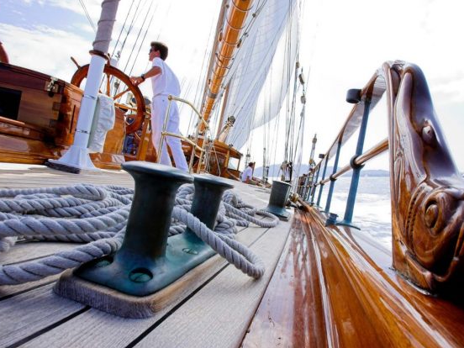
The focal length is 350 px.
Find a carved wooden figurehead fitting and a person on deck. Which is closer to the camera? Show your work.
Carved wooden figurehead fitting: pixel (451, 212), depth ≈ 73.4 cm
Person on deck: pixel (162, 103), depth ≈ 440.1 cm
Comparison: 73.4 < 440.1
Answer: carved wooden figurehead fitting
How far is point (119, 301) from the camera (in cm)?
76.8
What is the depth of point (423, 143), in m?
0.952
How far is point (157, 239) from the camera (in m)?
0.876
